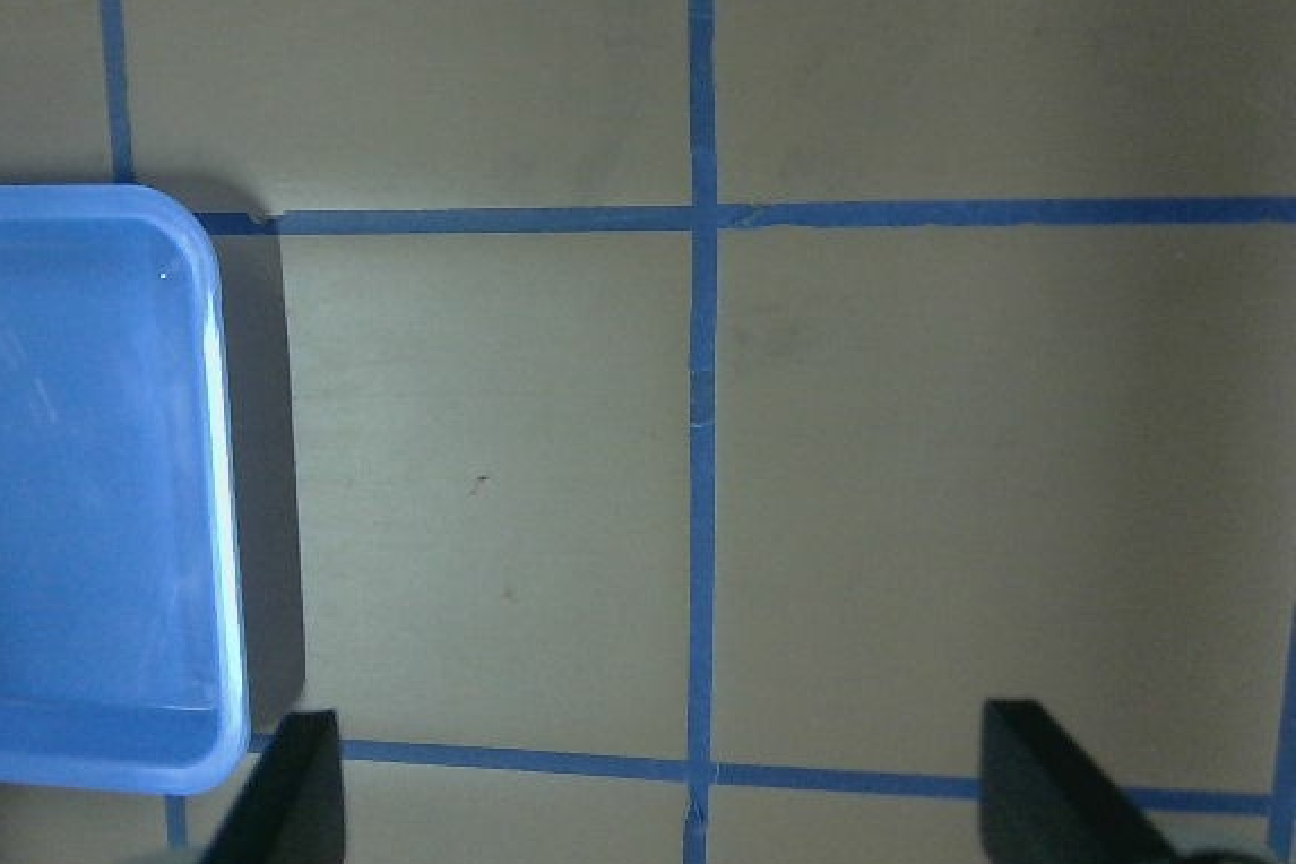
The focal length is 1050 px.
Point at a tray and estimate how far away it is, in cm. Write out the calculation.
Location: (28, 491)
Endpoints: (49, 186), (49, 785)
Apparent size = 785 − 186 = 599 px
Actual size ≈ 26.4 cm
Distance = focal length × actual size ÷ apparent size = 1050 × 26.4 ÷ 599 = 46.3 cm
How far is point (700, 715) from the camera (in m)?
0.455
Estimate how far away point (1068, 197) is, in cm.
40.0
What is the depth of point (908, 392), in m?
0.421
